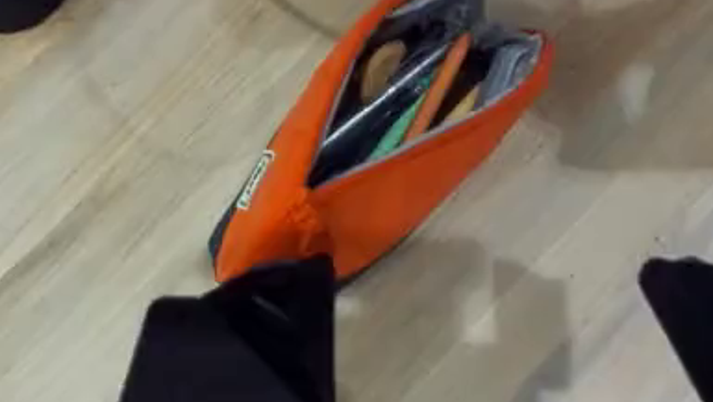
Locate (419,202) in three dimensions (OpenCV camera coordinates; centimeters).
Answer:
(3.4, 0.1, 36.6)

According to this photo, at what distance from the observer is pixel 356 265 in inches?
14.97

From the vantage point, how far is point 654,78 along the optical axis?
1.448 ft

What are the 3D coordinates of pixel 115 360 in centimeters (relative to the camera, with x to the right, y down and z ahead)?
(-14.8, 9.8, 40.8)

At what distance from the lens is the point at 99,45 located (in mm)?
436

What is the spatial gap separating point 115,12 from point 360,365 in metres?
0.277

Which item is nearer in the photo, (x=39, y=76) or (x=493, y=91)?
(x=493, y=91)

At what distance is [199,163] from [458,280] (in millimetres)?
179

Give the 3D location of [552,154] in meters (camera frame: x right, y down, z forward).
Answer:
(0.124, -0.029, 0.433)

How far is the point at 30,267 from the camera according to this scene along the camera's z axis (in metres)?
0.415

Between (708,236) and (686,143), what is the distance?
60 millimetres

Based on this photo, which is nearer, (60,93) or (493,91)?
(493,91)

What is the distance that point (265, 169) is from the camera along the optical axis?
366mm

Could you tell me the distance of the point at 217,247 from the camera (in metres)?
0.410

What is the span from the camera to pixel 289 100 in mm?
433

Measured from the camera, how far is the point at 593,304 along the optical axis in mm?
420

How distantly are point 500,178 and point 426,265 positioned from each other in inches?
2.86

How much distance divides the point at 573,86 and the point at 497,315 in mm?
155

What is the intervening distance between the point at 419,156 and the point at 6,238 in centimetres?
26.7

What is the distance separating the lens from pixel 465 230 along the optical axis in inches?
16.71

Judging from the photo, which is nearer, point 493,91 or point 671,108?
point 493,91
